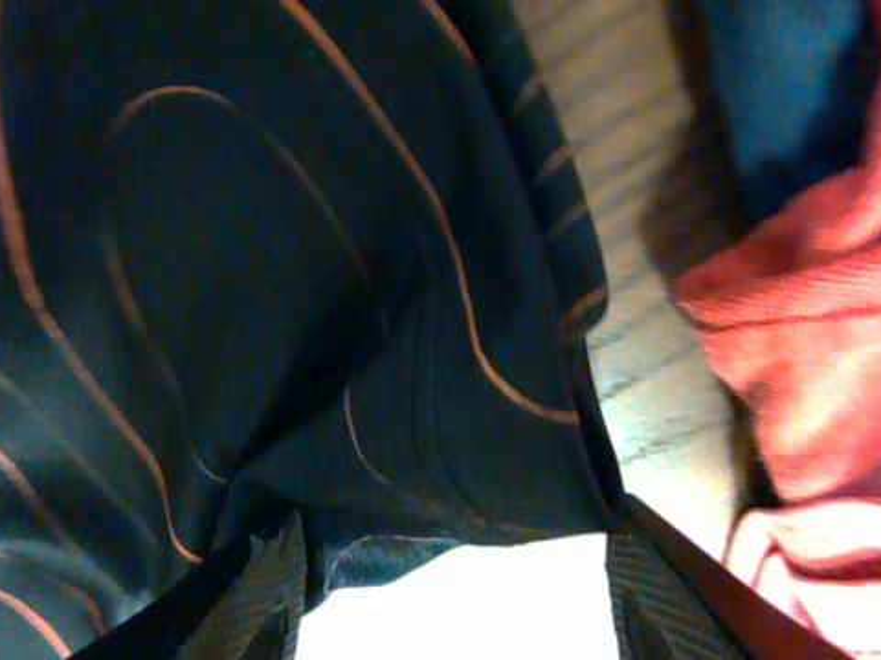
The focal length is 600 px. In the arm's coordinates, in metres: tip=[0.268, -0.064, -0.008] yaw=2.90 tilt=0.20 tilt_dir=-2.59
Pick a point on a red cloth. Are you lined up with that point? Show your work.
Red cloth: at (865, 312)
Where the gripper would land: (443, 521)
Error right in the picture ≈ 0.045 m
Error up in the picture ≈ 0.042 m
Picture right, in the arm's axes = (cos(yaw), sin(yaw)) = (cos(2.90), sin(2.90)) = (-0.971, 0.239)
Picture up, in the arm's axes = (-sin(yaw), cos(yaw)) = (-0.239, -0.971)
Move = error right × picture right + error up × picture up = 0.045 × (-0.971, 0.239) + 0.042 × (-0.239, -0.971) = (-0.054, -0.030) m
Target = tip + move = (0.268, -0.064) + (-0.054, -0.030) = (0.214, -0.094) m
Distance to move = √((-0.054)² + (-0.030)²) = 0.062 m
Lined up (within 0.02 m)? 0.062 ≥ 0.02, so no
